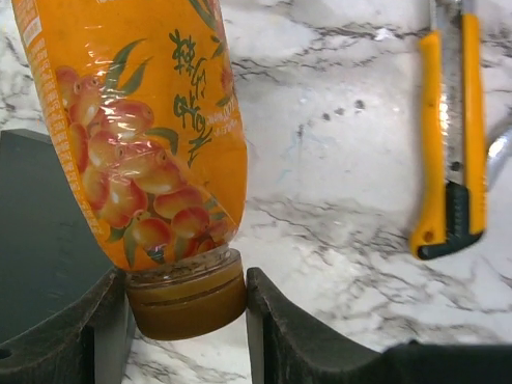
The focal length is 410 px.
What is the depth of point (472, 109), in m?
0.205
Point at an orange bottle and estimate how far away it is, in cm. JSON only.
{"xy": [125, 47], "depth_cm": 9.9}
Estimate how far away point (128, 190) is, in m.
0.105
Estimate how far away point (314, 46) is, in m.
0.221
